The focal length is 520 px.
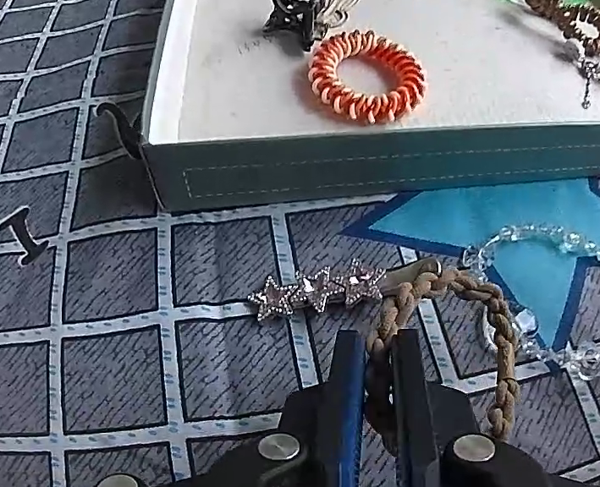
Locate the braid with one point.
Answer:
[501, 352]

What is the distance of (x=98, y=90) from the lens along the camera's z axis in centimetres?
23.9

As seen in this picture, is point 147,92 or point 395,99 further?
point 395,99

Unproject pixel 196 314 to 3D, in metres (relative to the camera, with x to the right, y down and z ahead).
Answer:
(-0.034, 0.024, 0.170)

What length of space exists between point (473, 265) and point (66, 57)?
0.786ft

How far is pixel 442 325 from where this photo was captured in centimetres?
16.6

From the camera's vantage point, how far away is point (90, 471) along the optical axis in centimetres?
14.2

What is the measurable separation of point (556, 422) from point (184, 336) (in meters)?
0.123

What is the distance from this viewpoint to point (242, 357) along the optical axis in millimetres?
162

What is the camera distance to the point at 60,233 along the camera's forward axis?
19.2cm

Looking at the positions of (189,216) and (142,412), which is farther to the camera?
(189,216)

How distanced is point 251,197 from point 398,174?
0.178 ft

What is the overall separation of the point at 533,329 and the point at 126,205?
157mm

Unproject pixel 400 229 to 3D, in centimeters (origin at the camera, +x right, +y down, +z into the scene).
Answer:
(3.7, -0.5, 18.8)

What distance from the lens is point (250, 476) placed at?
74 millimetres

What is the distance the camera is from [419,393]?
3.69 inches

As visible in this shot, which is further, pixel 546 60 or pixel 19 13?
pixel 19 13

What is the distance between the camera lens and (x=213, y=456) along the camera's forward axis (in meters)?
0.144
